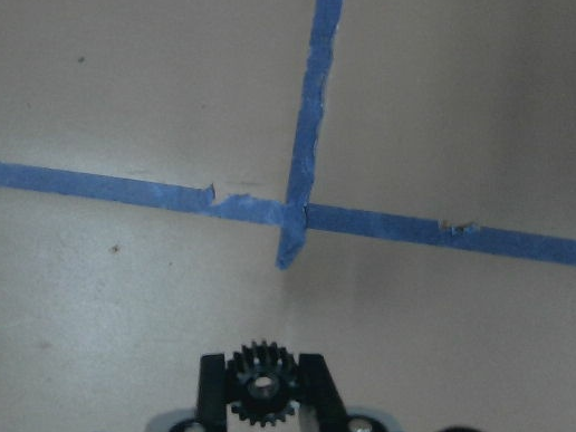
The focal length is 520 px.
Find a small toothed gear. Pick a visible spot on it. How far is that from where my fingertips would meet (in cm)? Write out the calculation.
Where the fingertips would meet: at (261, 387), depth ≈ 16.0 cm
Small toothed gear: at (261, 371), depth ≈ 14.5 cm
Ahead = object depth − fingertip depth = 14.5 − 16.0 = -1.5 cm
Right of the fingertips ≈ -0.1 cm
Down from the fingertips ≈ -1.0 cm
Distance = √(ahead² + right² + down²) = √((-1.5)² + (-0.1)² + (-1.0)²) = 1.8 cm
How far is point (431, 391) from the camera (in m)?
0.209
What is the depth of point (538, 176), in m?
0.197
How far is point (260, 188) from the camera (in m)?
0.206
